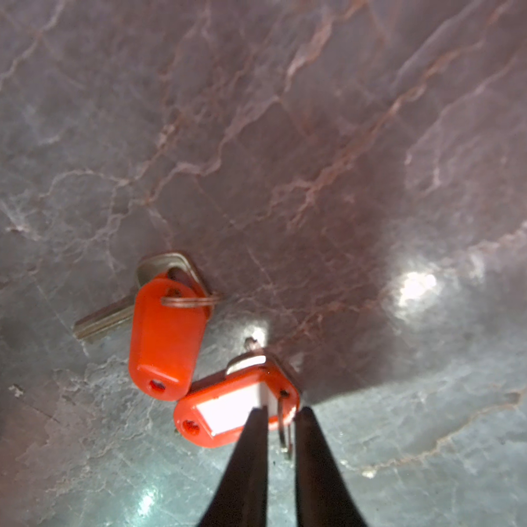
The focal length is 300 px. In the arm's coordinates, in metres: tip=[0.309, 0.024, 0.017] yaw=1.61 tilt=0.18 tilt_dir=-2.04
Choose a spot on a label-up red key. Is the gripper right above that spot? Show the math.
Label-up red key: pixel (225, 408)
Where the gripper would land: (281, 411)
Gap right in the picture ≈ -0.020 m
Gap up in the picture ≈ -0.001 m
Picture right, in the arm's axes = (cos(yaw), sin(yaw)) = (cos(1.61), sin(1.61)) = (-0.039, 0.999)
Picture up, in the arm's axes = (-sin(yaw), cos(yaw)) = (-0.999, -0.039)
Move = gap right × picture right + gap up × picture up = -0.020 × (-0.039, 0.999) + (-0.001) × (-0.999, -0.039) = (0.002, -0.020) m
New position = tip + move = (0.309, 0.024) + (0.002, -0.020) = (0.311, 0.004) m
Distance to move = √(0.002² + (-0.020)²) = 0.02010 m
Lined up (within 0.02 m)? 0.02010 ≥ 0.02, so no
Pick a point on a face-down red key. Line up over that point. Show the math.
Face-down red key: pixel (167, 338)
Where the gripper would land: (281, 411)
Gap right in the picture ≈ -0.036 m
Gap up in the picture ≈ 0.026 m
Picture right, in the arm's axes = (cos(yaw), sin(yaw)) = (cos(1.61), sin(1.61)) = (-0.039, 0.999)
Picture up, in the arm's axes = (-sin(yaw), cos(yaw)) = (-0.999, -0.039)
Move = gap right × picture right + gap up × picture up = -0.036 × (-0.039, 0.999) + 0.026 × (-0.999, -0.039) = (-0.025, -0.037) m
New position = tip + move = (0.309, 0.024) + (-0.025, -0.037) = (0.284, -0.013) m
Distance to move = √((-0.025)² + (-0.037)²) = 0.045 m
Lined up before the move (within 0.02 m)? 0.045 ≥ 0.02, so no
